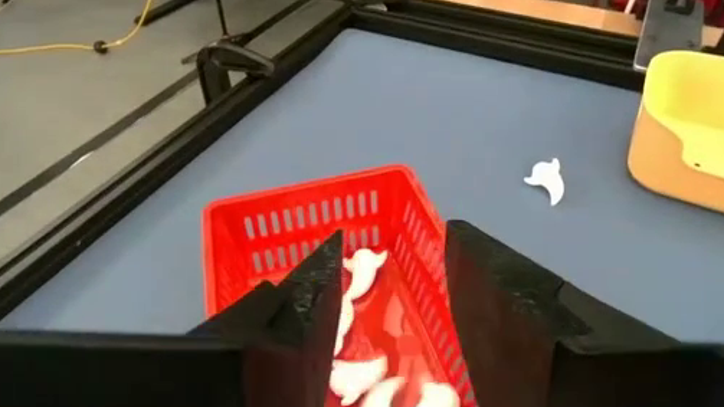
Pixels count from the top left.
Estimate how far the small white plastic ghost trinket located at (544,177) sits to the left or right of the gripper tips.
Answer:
Just about 13 cm to the right.
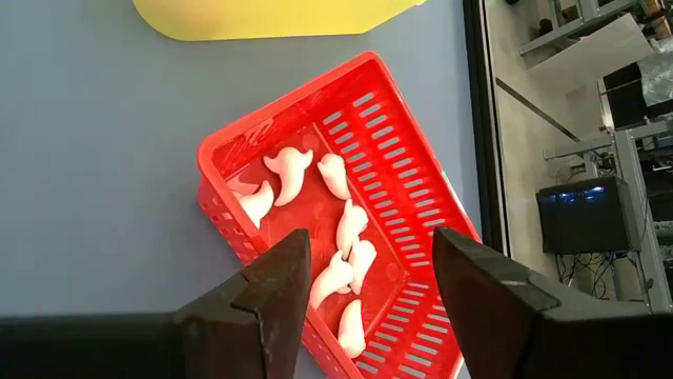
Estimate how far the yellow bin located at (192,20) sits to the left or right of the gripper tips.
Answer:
Just about 7 cm to the left.
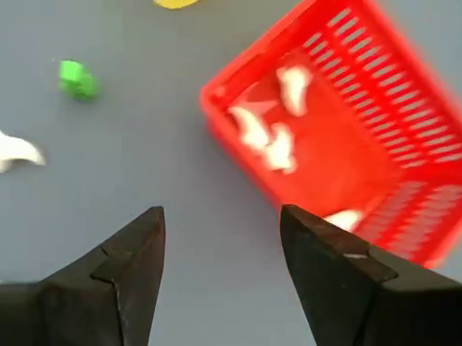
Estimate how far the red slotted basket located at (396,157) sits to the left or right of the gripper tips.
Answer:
Just about 13 cm to the right.
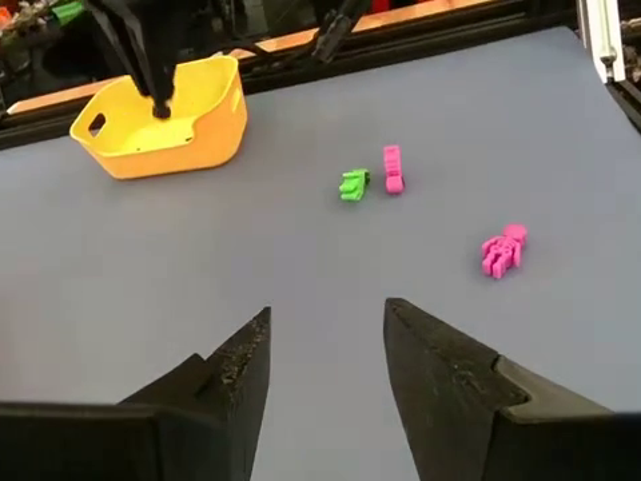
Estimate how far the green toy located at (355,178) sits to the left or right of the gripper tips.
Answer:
Just about 4 cm to the right.
